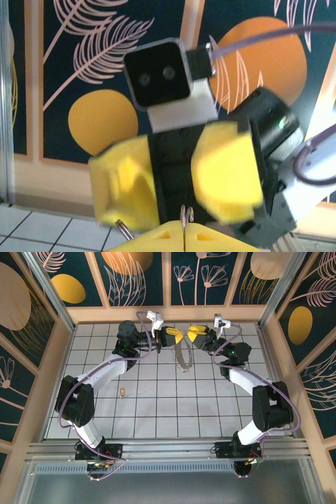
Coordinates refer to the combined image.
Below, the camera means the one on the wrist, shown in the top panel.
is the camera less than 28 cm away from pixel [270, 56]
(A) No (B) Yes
(A) No
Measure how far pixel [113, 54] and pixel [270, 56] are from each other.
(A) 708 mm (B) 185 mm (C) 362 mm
(C) 362 mm
